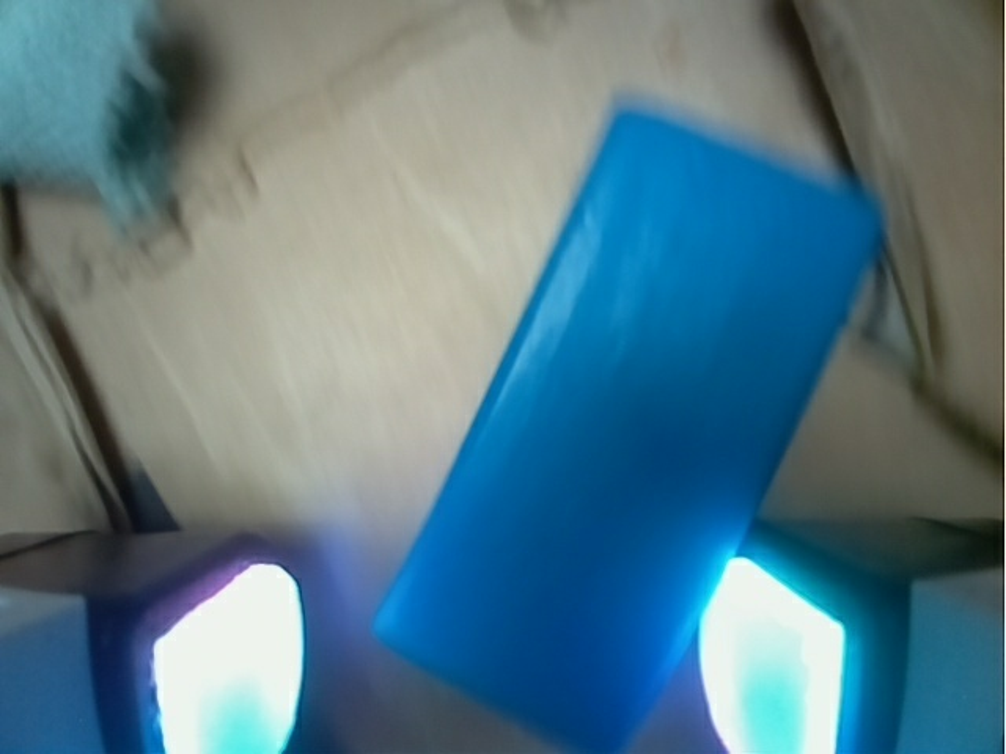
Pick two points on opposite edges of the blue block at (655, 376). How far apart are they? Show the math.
Actual span ≈ 6.2 cm
Opposite edges: (498, 707), (759, 158)
Span in the image = √((759 − 498)² + (707 − 158)²) = 608 px
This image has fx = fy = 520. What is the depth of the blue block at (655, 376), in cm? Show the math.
Depth = focal length × actual span ÷ span in the image = 520 × 6.2 ÷ 608 = 5.3 cm
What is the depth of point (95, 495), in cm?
7.1
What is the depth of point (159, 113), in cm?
6.7
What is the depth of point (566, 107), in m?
0.064
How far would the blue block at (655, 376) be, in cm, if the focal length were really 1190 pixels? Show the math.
Depth = focal length × actual span ÷ span in the image = 1190 × 6.2 ÷ 608 = 12.1 cm
